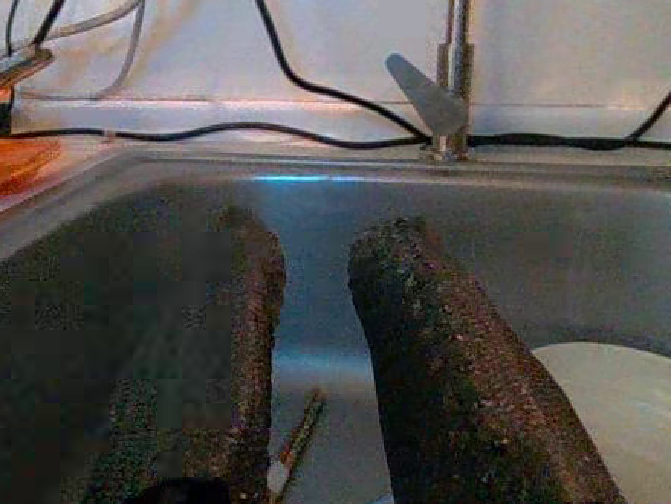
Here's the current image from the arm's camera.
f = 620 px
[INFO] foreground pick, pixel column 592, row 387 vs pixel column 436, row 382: pixel column 436, row 382
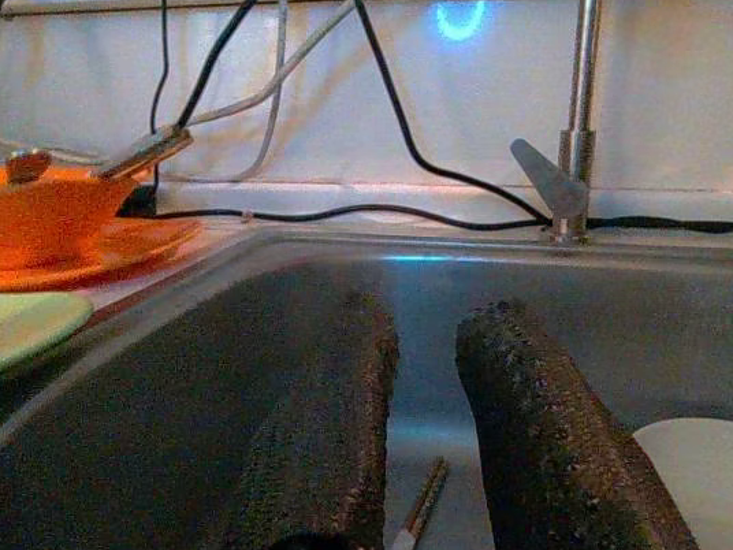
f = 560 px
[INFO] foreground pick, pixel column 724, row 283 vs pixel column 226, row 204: pixel column 724, row 283
